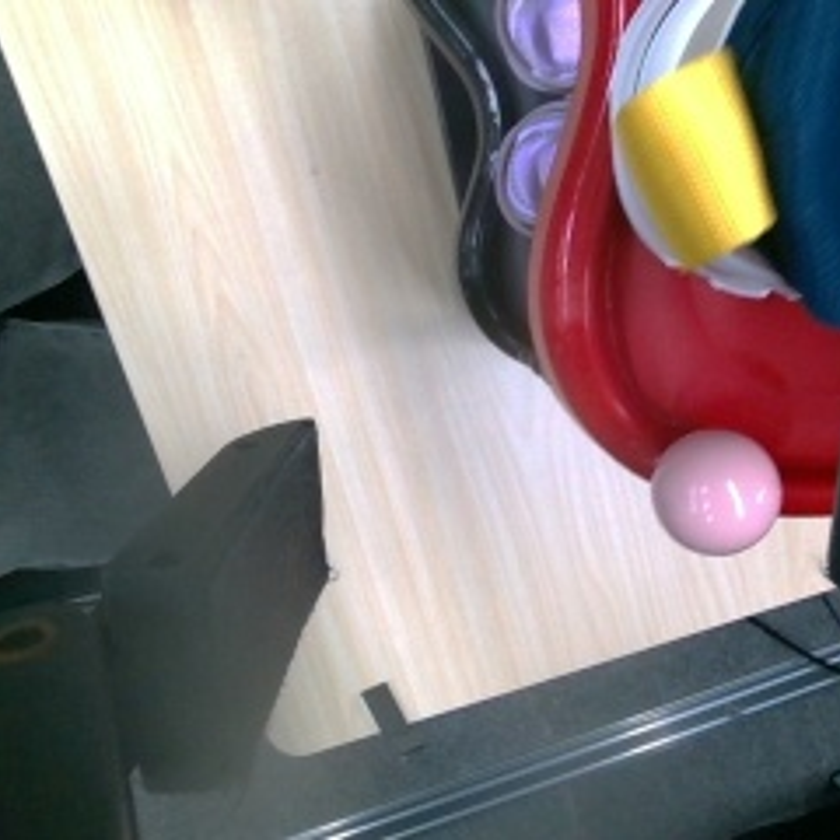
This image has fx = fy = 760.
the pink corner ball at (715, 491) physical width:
30 mm
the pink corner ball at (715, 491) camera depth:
178 mm
